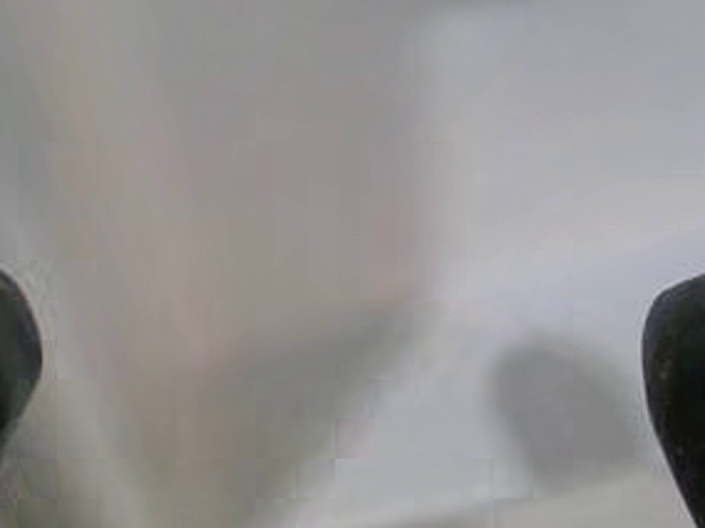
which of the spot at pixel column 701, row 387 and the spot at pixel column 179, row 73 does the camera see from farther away spot at pixel column 179, row 73
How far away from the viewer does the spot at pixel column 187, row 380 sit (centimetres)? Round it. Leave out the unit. 29
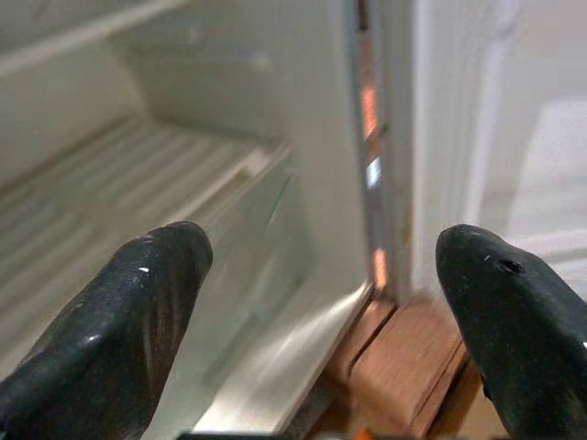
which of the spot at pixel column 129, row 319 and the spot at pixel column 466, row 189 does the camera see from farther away spot at pixel column 466, row 189
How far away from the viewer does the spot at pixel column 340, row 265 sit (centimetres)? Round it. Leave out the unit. 54
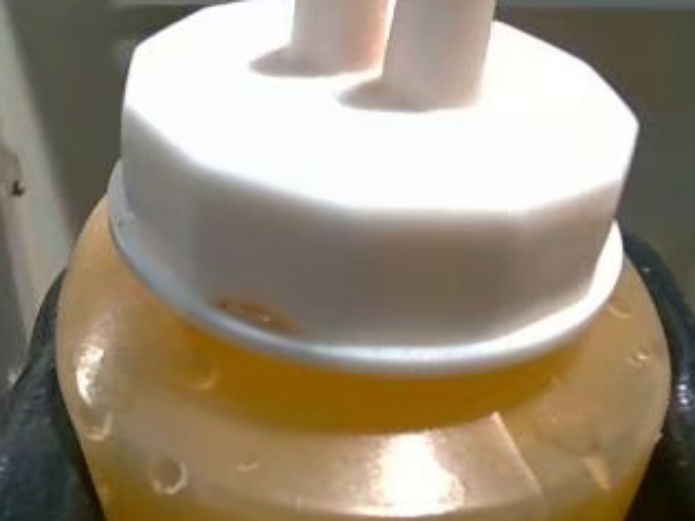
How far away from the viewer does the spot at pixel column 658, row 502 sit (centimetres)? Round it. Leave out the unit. 6
